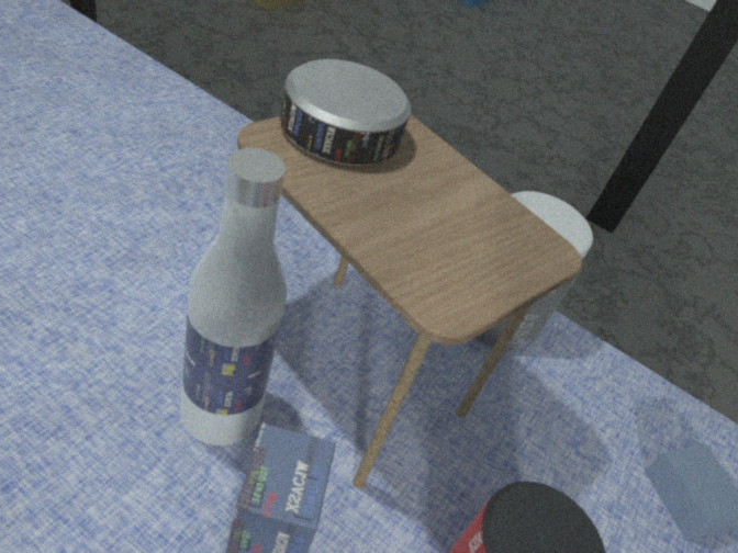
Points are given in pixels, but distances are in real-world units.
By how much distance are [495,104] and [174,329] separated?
2237 millimetres

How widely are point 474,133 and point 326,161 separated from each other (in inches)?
79.91

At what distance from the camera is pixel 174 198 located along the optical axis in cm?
66.5

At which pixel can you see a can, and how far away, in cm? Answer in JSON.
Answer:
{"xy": [344, 113], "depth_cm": 41.6}

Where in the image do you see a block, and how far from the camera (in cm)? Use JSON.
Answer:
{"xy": [697, 492], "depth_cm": 51.9}

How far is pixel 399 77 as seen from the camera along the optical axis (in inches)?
100.04

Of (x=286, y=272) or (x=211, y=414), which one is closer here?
(x=211, y=414)

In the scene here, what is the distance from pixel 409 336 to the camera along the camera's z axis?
607 millimetres

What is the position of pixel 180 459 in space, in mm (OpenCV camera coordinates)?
(-133, 130, 471)

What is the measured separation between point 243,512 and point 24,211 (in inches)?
17.36

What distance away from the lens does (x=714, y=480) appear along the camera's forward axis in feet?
1.745

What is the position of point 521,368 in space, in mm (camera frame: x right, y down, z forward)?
(140, 84, 612)

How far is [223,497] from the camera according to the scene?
45.9 cm

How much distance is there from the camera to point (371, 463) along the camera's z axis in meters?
0.463

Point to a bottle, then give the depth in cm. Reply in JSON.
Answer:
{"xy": [235, 306], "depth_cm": 38.8}

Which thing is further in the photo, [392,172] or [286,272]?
[286,272]

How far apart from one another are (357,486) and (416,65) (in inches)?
94.13

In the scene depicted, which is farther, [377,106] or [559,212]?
[559,212]

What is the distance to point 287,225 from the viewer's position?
676 millimetres

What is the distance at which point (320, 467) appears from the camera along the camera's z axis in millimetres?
306
